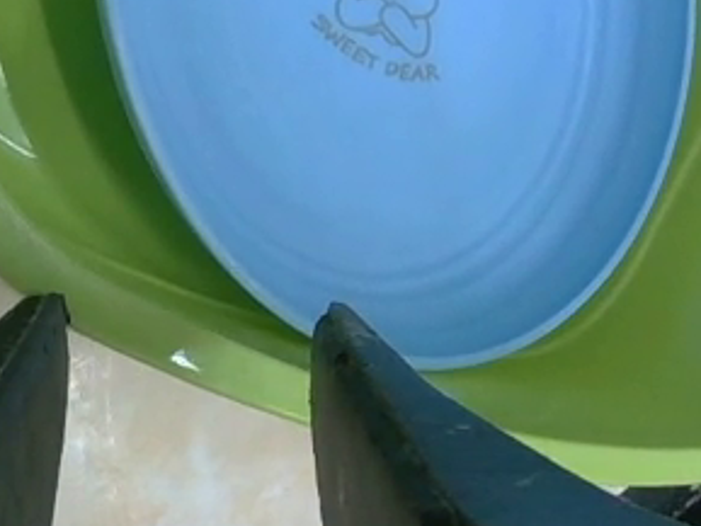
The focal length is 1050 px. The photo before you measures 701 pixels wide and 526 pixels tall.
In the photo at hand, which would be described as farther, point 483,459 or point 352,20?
point 352,20

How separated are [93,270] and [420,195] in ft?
0.457

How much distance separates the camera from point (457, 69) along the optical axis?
296mm

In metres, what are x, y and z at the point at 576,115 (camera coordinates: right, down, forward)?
(0.065, -0.044, 0.320)

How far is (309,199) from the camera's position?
0.857ft

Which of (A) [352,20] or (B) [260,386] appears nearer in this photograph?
(B) [260,386]

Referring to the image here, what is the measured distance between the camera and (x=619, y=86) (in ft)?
1.059

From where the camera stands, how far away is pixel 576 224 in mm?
312

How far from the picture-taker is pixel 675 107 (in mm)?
320

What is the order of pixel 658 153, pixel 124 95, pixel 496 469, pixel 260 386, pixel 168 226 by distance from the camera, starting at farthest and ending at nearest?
1. pixel 658 153
2. pixel 168 226
3. pixel 124 95
4. pixel 260 386
5. pixel 496 469

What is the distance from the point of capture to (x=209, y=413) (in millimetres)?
260

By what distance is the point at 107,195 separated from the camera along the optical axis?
222mm

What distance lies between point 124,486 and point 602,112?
177 millimetres

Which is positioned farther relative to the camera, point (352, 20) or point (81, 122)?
point (352, 20)

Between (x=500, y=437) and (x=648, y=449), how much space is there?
0.156m

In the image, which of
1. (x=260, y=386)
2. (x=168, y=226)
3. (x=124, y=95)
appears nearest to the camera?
(x=260, y=386)

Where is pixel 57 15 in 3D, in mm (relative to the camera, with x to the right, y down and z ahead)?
(-63, -53, 217)

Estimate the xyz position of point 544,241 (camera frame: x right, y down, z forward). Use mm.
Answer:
(53, -7, 308)

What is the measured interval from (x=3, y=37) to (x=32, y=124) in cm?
1.9

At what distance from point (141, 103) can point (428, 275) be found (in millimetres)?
104

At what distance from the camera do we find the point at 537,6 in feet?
1.027

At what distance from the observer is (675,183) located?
1.097 ft

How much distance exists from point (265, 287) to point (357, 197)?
0.055 metres
